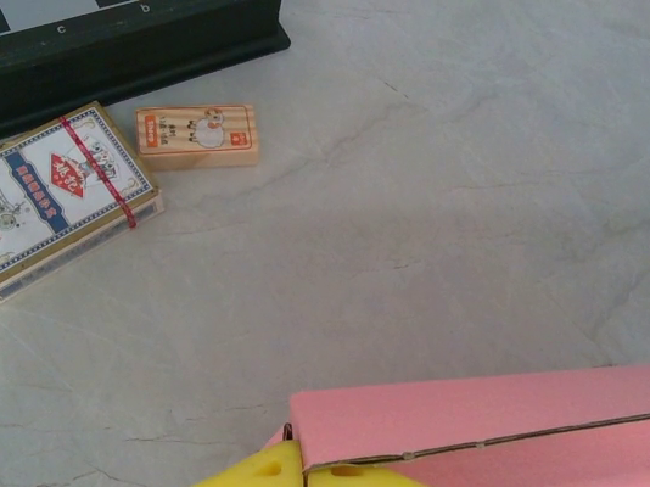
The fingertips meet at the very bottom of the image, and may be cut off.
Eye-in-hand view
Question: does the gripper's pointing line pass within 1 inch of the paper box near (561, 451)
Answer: No.

